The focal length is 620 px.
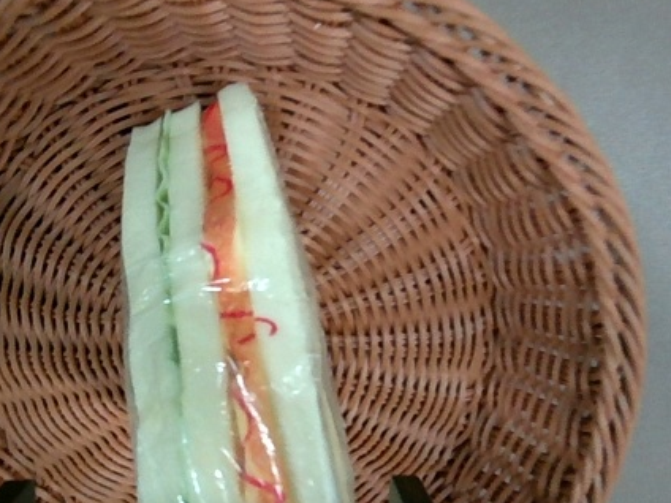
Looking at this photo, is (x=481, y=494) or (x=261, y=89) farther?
(x=481, y=494)

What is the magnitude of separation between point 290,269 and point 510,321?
0.113 m

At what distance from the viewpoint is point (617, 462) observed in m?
0.219

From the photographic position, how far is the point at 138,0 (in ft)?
0.607

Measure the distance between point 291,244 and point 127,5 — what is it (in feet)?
0.299

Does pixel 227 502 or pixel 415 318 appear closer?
pixel 227 502

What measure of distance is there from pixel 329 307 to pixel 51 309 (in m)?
0.112

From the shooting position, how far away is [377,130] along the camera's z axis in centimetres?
22.9

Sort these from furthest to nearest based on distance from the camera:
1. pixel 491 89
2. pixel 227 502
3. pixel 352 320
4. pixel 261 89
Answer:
1. pixel 352 320
2. pixel 261 89
3. pixel 491 89
4. pixel 227 502

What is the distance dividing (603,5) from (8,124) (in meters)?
0.227

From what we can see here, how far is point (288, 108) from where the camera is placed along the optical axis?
0.223 metres

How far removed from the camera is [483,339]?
0.255 m

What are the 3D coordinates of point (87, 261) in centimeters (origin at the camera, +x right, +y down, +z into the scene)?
(-9.8, 0.4, 23.6)

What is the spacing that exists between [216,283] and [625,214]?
0.422 feet

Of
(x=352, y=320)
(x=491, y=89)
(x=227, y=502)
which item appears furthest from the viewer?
(x=352, y=320)

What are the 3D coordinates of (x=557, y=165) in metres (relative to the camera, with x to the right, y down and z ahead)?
(0.067, -0.026, 0.189)

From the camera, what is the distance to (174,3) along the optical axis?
0.188 metres

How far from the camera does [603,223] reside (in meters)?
0.200

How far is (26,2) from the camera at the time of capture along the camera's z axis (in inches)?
6.76

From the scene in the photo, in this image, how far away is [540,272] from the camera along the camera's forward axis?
0.223m

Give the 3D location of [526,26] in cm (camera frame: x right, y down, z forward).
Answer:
(7.2, -8.6, 23.7)

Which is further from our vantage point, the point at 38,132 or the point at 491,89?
the point at 38,132
